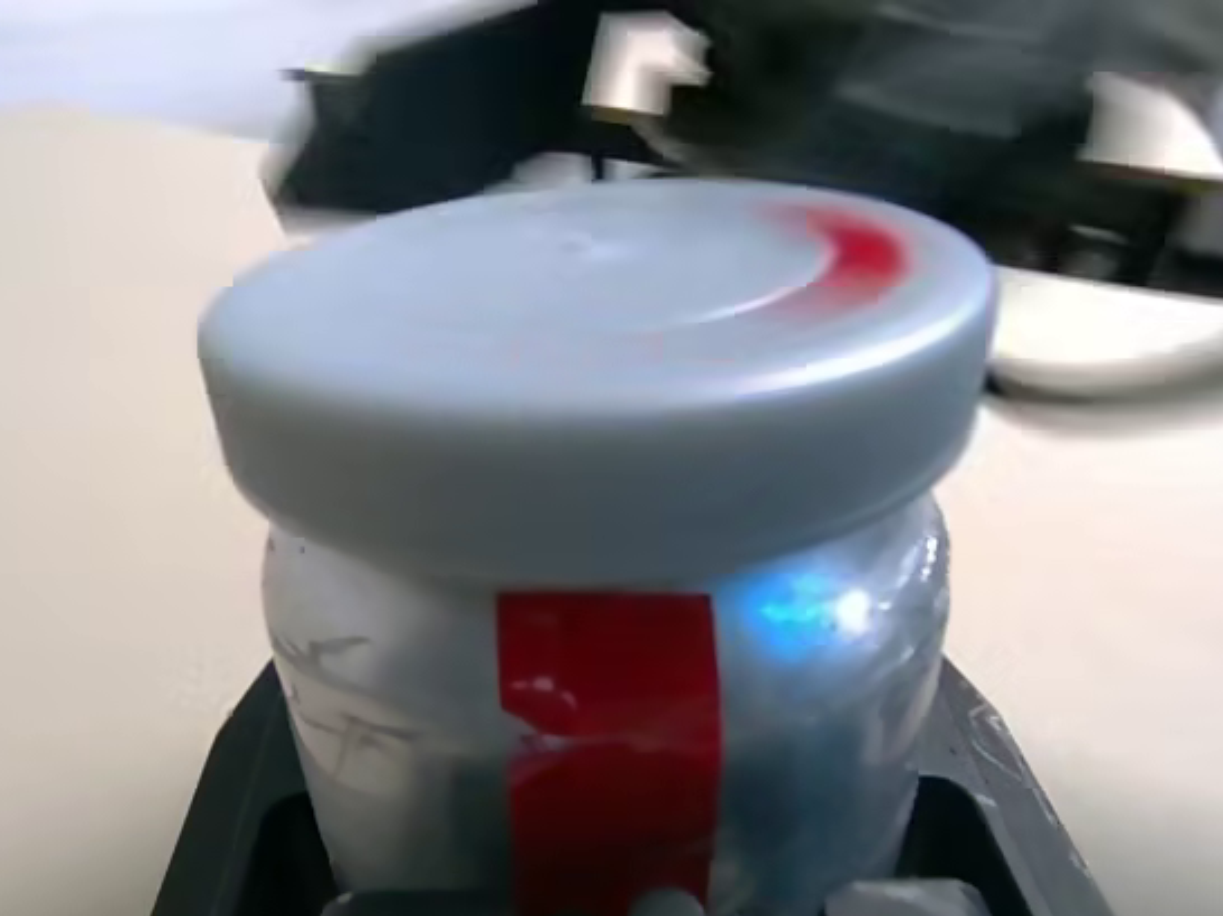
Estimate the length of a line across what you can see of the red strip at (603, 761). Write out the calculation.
True size ≈ 1.5 cm
Endpoints: (511, 761), (720, 761)
Size in the image = 720 − 511 = 209 px
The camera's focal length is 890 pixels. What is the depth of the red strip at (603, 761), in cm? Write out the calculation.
Depth = focal length × true size / size in the image = 890 × 1.5 / 209 = 6.4 cm
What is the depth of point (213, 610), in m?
0.28
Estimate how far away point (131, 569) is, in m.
0.29
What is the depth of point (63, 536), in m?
0.30
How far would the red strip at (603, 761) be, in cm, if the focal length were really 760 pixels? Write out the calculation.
Depth = focal length × true size / size in the image = 760 × 1.5 / 209 = 5.5 cm
